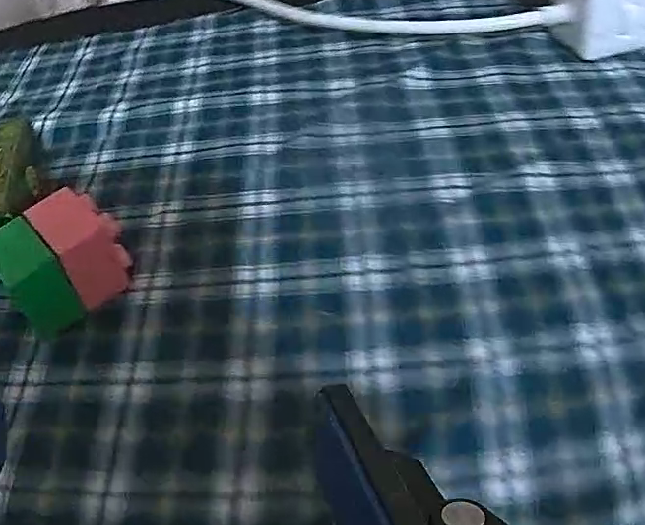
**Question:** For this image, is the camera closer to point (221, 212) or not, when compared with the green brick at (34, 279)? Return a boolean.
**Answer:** false

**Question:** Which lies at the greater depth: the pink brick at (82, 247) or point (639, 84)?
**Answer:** point (639, 84)

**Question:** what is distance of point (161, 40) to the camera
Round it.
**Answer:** ~34 centimetres

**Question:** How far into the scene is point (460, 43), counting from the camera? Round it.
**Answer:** ~31 centimetres

